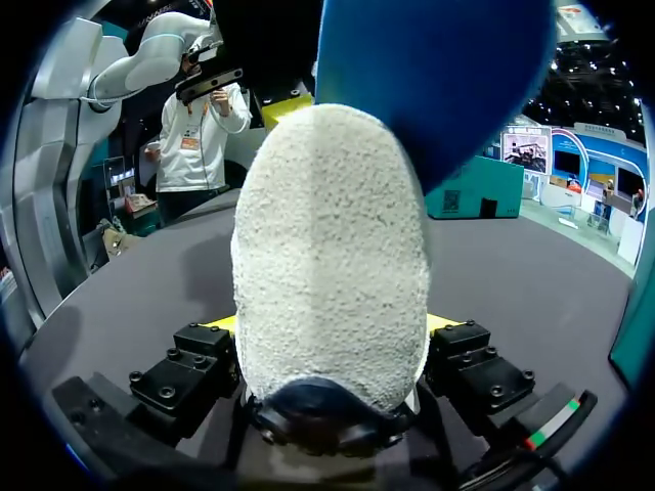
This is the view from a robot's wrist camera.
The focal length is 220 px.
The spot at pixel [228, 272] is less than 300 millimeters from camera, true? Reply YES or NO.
YES.
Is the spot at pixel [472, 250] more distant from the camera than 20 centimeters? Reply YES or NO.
YES.
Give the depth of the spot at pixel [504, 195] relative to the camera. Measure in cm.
Roughly 39.5 centimeters.
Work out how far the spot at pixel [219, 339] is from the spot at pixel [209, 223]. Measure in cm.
Roughly 41.7 centimeters.
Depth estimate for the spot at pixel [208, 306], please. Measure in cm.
Roughly 16.7 centimeters.
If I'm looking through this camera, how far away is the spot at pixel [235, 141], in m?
Roughly 2.292 meters.
